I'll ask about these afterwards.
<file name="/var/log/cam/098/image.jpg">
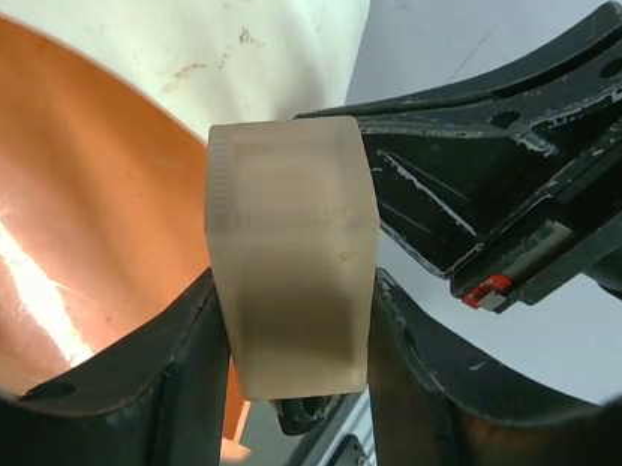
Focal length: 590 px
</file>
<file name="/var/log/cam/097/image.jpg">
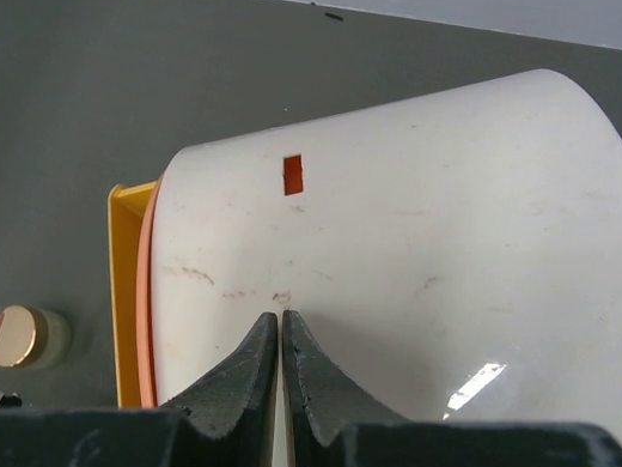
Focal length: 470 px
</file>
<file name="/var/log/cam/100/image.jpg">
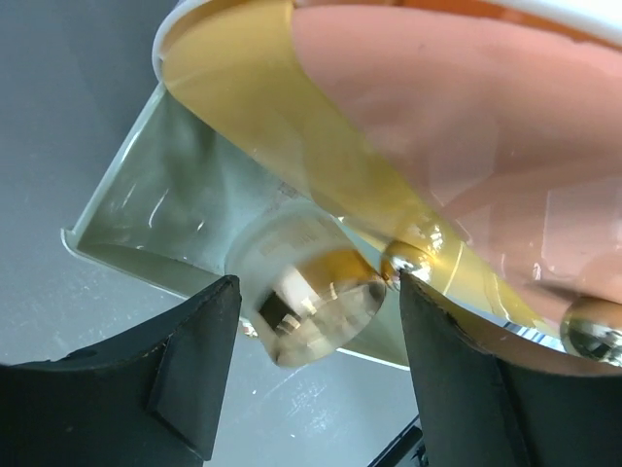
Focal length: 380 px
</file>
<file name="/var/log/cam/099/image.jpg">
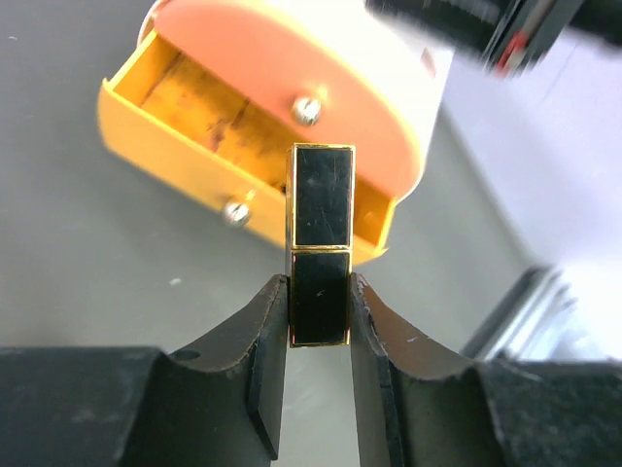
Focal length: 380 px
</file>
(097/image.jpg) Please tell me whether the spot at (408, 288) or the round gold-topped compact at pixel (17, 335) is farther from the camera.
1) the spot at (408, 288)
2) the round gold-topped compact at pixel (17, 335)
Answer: 2
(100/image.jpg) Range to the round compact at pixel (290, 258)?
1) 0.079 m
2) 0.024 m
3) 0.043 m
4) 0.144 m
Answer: 4
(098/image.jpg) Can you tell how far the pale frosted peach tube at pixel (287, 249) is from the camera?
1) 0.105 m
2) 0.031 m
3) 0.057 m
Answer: 1
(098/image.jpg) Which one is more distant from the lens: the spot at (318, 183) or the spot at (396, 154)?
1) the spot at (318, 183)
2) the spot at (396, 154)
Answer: 2
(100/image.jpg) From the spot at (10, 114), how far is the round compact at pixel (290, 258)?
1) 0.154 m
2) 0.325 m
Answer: 1
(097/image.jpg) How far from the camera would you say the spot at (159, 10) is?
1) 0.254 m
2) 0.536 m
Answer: 2
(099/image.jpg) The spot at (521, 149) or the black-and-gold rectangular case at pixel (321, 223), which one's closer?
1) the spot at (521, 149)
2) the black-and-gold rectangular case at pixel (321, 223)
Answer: 2
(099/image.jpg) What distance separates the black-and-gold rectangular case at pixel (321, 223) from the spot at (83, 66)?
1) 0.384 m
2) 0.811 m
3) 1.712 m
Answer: 1
